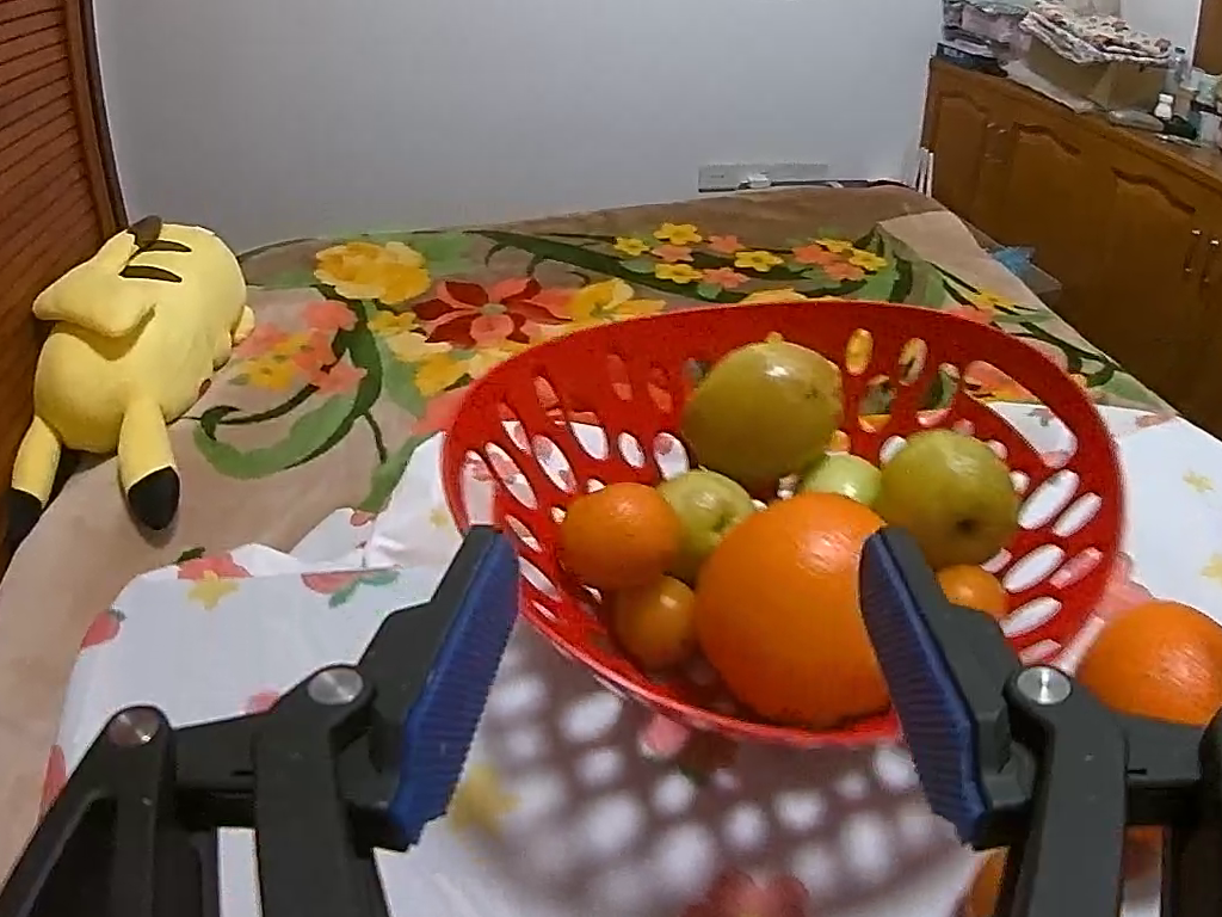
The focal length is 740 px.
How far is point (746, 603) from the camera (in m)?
0.228
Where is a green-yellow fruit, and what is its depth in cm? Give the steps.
Pixel: (760, 417)
Opposite edges: (733, 478), (793, 344)
Apparent size = √((793 − 733)² + (478 − 344)²) = 147 px
Physical size ≈ 6.2 cm
Depth = focal length × physical size / apparent size = 740 × 6.2 / 147 = 31.2 cm
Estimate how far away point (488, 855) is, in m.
0.196
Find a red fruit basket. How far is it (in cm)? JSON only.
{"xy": [581, 412], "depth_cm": 32.9}
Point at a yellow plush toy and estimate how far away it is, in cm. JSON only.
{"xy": [144, 320], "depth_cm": 67.1}
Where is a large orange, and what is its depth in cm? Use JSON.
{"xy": [781, 628], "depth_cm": 22.0}
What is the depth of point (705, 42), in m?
1.956
